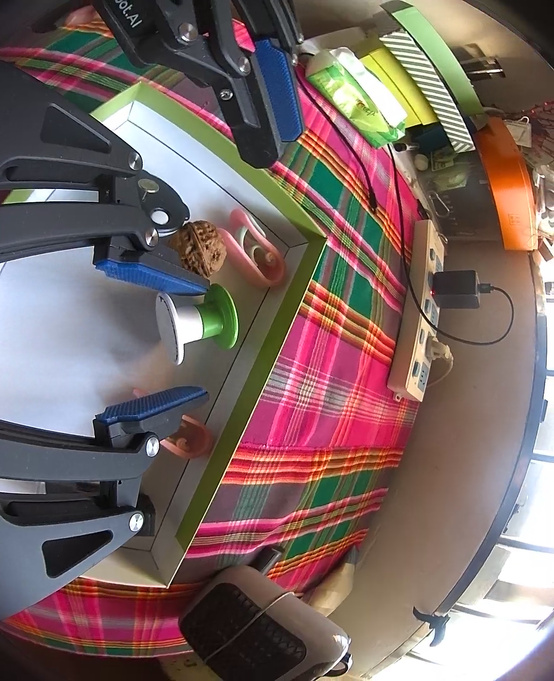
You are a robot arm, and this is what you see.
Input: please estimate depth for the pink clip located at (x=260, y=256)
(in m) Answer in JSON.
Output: {"estimate_m": 0.145}
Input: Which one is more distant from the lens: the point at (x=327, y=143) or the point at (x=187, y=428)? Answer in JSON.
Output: {"estimate": "point at (x=327, y=143)"}
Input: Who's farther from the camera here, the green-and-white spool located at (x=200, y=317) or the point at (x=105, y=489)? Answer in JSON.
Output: {"estimate": "green-and-white spool located at (x=200, y=317)"}
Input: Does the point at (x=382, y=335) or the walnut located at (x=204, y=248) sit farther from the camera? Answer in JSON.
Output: {"estimate": "point at (x=382, y=335)"}
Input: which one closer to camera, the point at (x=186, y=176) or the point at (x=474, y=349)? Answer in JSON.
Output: {"estimate": "point at (x=186, y=176)"}
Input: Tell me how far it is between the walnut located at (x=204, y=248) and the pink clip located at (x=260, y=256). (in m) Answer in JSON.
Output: {"estimate_m": 0.039}
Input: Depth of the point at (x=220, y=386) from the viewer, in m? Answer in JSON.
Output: {"estimate_m": 0.149}
